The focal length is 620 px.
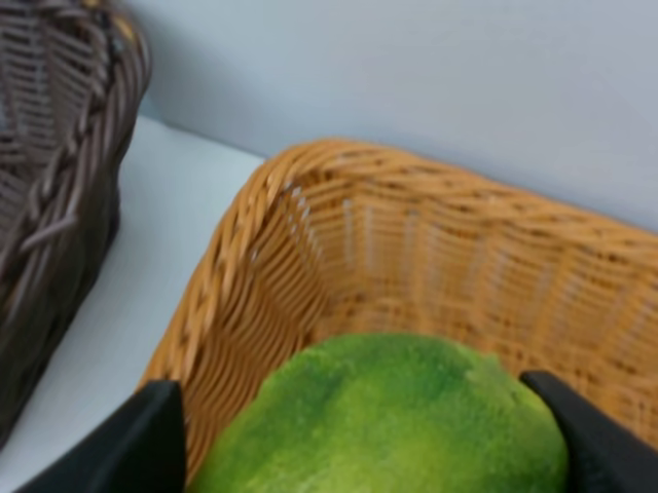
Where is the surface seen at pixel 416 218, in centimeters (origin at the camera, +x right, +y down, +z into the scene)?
(3.4, -1.3, 23.7)

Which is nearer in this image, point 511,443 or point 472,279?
point 511,443

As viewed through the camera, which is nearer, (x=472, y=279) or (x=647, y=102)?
(x=647, y=102)

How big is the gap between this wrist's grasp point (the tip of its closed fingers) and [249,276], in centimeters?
10.9

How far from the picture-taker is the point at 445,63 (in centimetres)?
21.9

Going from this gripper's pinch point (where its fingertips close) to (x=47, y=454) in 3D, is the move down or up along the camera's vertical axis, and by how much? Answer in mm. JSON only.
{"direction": "down", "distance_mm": 52}

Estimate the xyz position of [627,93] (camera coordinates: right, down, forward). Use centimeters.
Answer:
(9.7, -5.1, 20.2)

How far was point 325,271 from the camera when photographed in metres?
0.253

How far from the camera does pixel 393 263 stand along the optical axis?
253 mm

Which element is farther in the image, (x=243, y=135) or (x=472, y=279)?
(x=243, y=135)

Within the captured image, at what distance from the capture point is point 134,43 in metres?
0.235

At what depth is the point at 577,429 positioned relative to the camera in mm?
93

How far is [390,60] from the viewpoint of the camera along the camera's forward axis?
9.03 inches

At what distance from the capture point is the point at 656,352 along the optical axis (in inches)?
9.42

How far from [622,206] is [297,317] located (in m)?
0.137

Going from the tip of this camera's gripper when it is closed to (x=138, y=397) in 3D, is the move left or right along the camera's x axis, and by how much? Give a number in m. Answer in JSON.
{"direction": "left", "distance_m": 0.037}

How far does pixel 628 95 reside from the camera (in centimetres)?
20.2

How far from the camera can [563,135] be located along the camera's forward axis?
0.752ft

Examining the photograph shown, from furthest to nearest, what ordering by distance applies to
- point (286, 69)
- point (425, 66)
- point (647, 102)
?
point (286, 69) → point (425, 66) → point (647, 102)

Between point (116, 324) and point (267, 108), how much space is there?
4.70 inches

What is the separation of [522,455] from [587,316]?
173 mm

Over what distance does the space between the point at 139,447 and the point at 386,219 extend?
0.522 feet

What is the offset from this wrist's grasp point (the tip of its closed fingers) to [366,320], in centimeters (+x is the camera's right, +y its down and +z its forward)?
(1.2, -0.1, 14.2)

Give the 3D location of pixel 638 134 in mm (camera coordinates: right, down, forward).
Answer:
(108, -41, 216)

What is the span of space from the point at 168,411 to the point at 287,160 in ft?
0.469

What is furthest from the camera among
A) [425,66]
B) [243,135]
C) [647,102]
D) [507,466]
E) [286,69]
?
[243,135]
